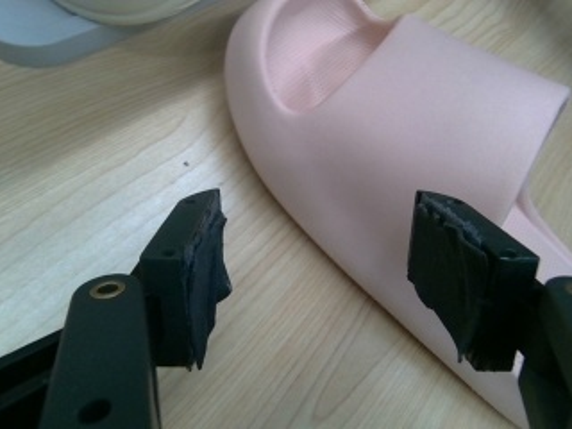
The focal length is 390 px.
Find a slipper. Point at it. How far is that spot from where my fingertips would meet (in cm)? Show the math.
Where the fingertips would meet: pixel (314, 236), depth ≈ 11.2 cm
Slipper: pixel (383, 111), depth ≈ 14.5 cm
Forward = object depth − fingertip depth = 14.5 − 11.2 = 3.3 cm
Right of the fingertips ≈ 2.9 cm
Down from the fingertips ≈ -4.5 cm
Total distance = √(forward² + right² + down²) = √(3.3² + 2.9² + (-4.5)²) = 6.3 cm
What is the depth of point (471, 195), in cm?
13.1
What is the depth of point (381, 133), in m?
0.144
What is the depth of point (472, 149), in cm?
13.4
